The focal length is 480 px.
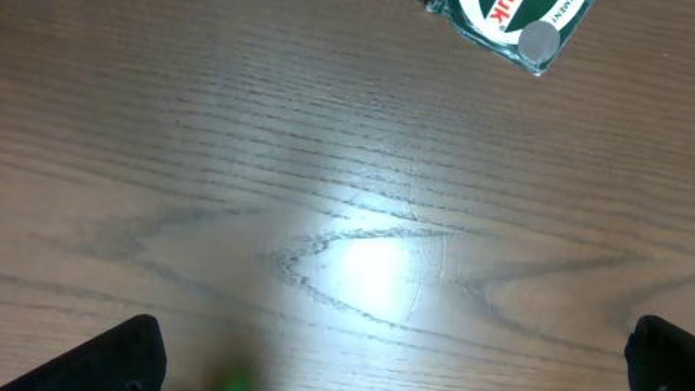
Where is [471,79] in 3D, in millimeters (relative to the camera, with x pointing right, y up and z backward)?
(61, 57, -227)

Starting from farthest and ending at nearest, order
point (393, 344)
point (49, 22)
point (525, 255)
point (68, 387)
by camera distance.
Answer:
point (393, 344), point (525, 255), point (49, 22), point (68, 387)

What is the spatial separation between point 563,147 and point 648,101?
0.047 m

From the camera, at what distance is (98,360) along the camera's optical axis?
0.081 metres

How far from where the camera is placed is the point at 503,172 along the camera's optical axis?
0.817 feet

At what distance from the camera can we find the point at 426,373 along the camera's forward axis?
1.056 feet

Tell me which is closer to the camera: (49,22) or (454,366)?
(49,22)

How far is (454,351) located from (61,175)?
0.250 m

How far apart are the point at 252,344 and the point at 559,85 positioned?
23.8 cm

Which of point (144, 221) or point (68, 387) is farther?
point (144, 221)

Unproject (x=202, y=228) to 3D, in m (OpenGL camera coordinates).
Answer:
(-0.079, -0.018, -0.276)

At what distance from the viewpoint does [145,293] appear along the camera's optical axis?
0.301m

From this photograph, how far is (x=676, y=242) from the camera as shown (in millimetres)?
263

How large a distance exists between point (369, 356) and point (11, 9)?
0.874ft

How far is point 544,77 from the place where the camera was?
0.735 ft

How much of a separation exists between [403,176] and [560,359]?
0.172 m

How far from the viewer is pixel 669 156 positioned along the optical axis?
23.9 cm

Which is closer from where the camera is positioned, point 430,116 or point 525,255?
point 430,116

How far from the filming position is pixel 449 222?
0.872 feet

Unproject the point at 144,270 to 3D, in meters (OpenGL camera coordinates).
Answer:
(-0.116, -0.043, -0.292)

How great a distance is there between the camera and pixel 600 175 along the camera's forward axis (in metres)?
0.246

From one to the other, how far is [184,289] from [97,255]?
2.03 inches

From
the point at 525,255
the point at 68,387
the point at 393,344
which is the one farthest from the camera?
the point at 393,344
